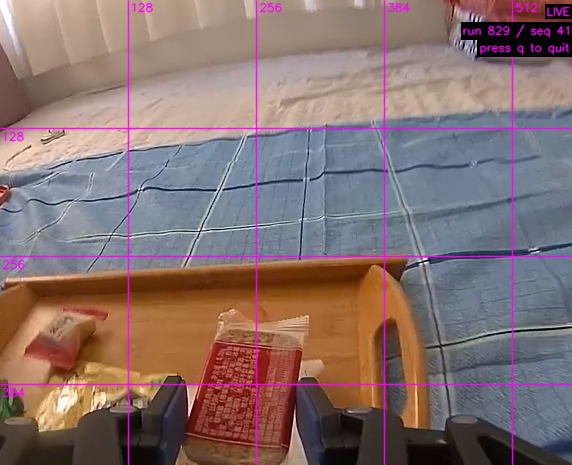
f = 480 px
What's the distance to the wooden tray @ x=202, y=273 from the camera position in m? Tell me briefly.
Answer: Looks like 0.398 m.
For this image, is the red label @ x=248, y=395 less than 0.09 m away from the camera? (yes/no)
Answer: no
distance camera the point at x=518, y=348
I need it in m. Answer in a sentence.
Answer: I'd estimate 0.296 m.
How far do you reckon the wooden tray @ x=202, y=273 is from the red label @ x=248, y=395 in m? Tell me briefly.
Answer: roughly 0.272 m
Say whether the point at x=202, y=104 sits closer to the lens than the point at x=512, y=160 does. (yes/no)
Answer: no
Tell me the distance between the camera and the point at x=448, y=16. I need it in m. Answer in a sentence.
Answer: I'd estimate 1.425 m.
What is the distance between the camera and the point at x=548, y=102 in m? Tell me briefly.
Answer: Roughly 0.787 m from the viewpoint.
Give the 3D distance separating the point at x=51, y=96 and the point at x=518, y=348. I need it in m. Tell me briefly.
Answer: ~1.797 m
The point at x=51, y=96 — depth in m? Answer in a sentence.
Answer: That's 1.633 m.
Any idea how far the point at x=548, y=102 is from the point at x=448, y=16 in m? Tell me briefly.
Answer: Close to 0.796 m.
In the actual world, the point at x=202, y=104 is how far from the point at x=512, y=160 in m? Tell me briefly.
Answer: Roughly 0.744 m in a straight line.
